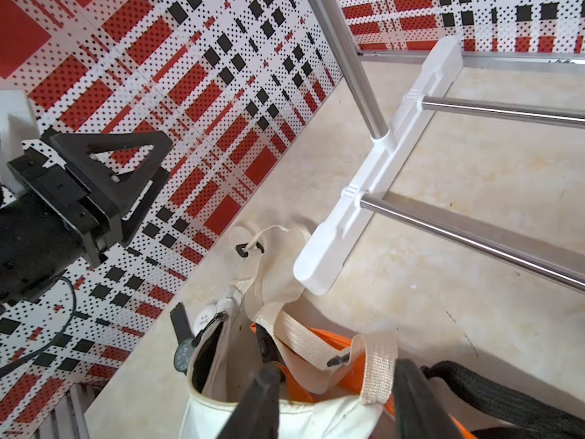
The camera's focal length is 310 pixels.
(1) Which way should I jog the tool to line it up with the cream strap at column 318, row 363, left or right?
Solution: Left.
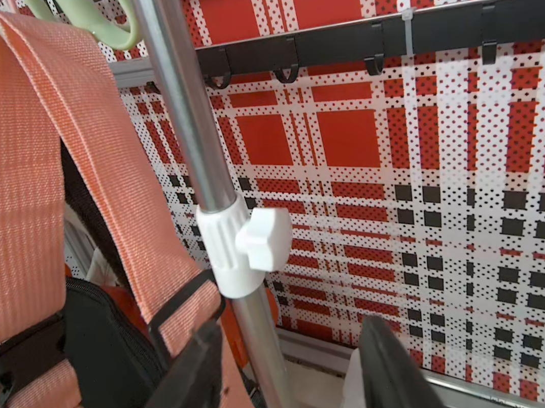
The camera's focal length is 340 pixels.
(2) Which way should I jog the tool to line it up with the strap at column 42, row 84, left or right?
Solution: Left.
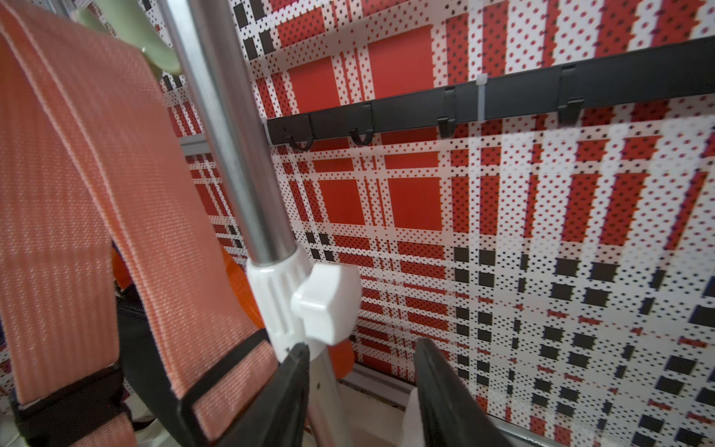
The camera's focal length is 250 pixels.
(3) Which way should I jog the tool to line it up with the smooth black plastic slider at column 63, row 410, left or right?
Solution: Left.
